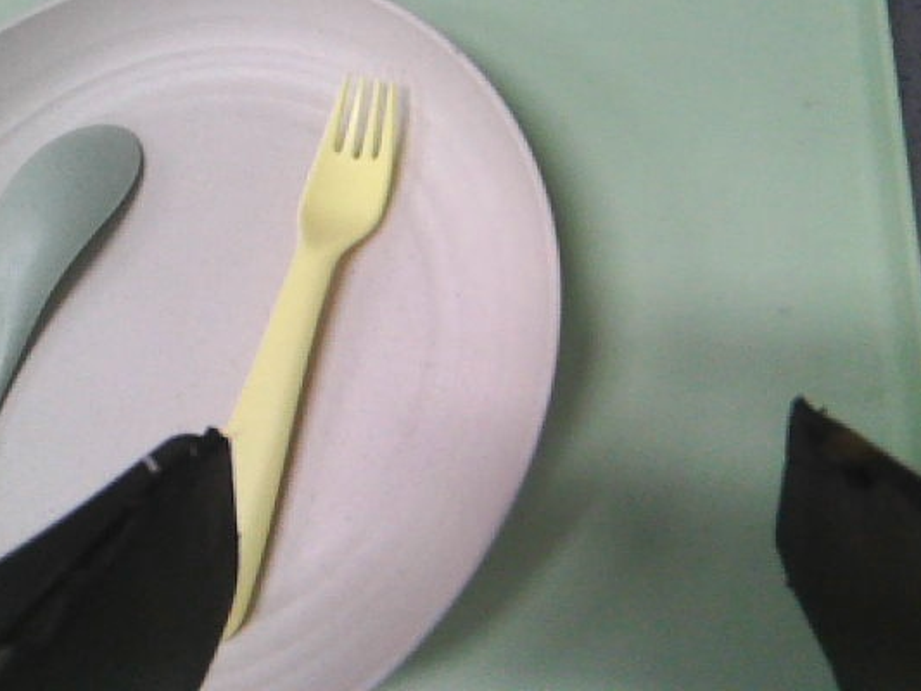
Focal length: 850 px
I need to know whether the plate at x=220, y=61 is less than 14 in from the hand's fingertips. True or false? true
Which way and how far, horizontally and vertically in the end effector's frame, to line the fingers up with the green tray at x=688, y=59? 2.4 in right, 1.4 in up
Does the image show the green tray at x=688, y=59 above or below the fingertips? above
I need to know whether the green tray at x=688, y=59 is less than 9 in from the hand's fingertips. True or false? true
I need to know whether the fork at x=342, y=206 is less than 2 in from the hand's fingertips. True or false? false
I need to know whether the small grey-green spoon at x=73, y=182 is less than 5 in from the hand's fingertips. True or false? false
